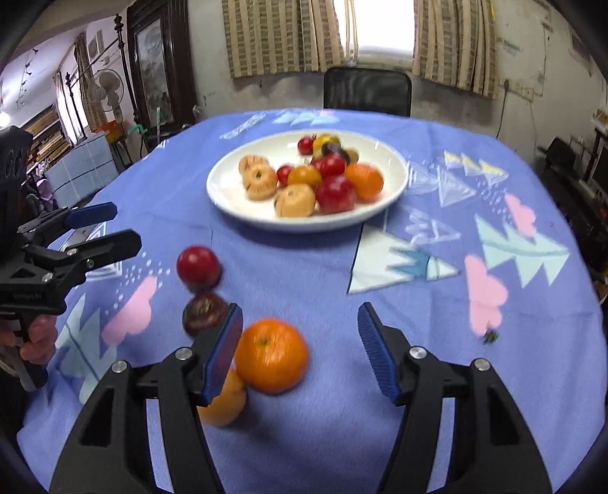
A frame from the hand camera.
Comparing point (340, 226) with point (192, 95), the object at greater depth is point (192, 95).
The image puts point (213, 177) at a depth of 11 inches.
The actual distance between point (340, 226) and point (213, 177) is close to 7 inches.
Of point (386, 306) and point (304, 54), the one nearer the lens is point (386, 306).
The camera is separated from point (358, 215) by 8 inches.
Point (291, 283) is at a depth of 8 inches.
